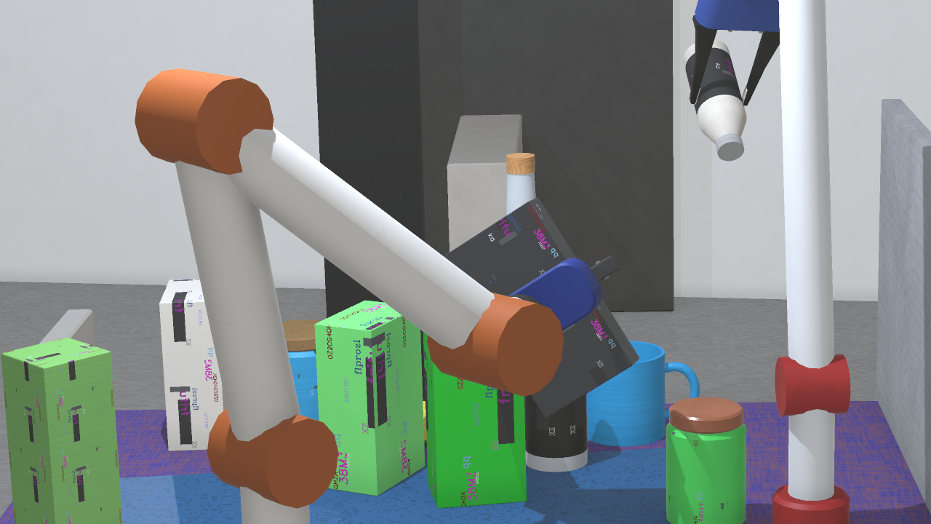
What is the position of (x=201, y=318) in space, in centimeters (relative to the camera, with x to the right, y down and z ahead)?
(-27.6, 5.9, 225.5)

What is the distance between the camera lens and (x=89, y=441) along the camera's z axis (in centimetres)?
196.6

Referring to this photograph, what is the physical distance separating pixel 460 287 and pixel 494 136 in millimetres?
3031

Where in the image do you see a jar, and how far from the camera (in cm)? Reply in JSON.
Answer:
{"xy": [705, 462], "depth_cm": 198.3}

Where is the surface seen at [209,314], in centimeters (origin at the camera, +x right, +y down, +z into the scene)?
(-20.6, 4.2, 174.0)

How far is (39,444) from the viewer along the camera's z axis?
1.949 m

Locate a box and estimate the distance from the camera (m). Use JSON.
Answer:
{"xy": [189, 367], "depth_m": 2.267}

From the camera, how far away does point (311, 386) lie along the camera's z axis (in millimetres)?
2304

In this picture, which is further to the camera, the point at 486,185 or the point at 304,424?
the point at 486,185

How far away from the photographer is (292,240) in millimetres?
5478

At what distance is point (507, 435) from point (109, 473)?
0.382 m

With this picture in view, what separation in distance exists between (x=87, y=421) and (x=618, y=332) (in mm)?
490

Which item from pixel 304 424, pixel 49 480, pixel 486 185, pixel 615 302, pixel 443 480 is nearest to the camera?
pixel 304 424

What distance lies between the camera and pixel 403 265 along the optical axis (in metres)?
1.701

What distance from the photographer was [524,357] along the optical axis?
1.712 meters

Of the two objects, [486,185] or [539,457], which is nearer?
[539,457]

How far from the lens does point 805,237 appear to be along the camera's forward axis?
1.956 meters

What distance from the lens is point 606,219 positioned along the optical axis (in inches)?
202.27

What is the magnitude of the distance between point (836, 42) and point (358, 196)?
11.660 ft
